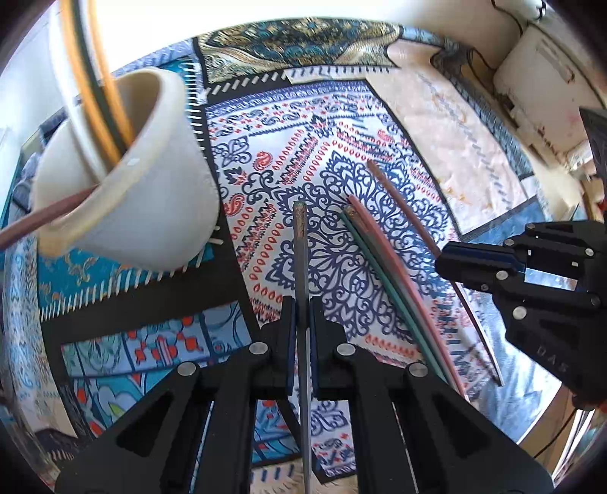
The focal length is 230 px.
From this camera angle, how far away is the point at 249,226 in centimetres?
15.0

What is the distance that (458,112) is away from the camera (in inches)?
8.52

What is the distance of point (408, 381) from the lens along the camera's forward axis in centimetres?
6.2

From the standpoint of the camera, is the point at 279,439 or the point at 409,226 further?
the point at 409,226

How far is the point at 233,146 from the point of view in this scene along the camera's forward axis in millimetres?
166

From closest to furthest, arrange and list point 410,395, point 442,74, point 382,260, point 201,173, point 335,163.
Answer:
point 410,395 → point 201,173 → point 382,260 → point 335,163 → point 442,74

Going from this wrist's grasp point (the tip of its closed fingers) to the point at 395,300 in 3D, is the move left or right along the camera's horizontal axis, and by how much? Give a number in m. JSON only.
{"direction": "right", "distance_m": 0.060}

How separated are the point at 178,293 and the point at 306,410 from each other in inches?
4.22

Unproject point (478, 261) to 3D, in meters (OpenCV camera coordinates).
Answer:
(0.100, 0.010, 0.107)

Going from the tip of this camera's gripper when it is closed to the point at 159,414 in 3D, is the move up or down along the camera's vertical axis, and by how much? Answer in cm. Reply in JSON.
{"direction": "down", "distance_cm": 1.8}

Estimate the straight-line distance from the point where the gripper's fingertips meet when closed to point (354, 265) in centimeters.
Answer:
4.4

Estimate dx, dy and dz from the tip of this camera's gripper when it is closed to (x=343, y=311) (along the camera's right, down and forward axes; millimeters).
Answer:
(25, 7, 10)

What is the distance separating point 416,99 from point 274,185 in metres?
0.203

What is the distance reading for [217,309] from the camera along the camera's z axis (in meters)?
0.134

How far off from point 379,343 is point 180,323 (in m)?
0.130

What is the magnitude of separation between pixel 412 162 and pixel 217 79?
0.698ft

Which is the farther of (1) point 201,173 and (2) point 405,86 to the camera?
(2) point 405,86

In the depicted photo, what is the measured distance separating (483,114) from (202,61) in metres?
0.388

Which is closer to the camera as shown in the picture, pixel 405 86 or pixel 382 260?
pixel 382 260

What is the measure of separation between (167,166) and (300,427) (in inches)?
6.37

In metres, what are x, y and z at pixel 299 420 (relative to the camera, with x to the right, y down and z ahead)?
(-0.003, 0.112, 0.119)

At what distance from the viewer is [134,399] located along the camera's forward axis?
0.107 metres

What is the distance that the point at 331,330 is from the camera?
0.302ft

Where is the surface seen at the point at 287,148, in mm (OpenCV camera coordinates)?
(-13, -74, 170)

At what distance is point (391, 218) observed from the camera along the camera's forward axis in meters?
0.162

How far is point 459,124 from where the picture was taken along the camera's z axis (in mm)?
208

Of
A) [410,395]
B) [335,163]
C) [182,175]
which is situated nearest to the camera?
[410,395]
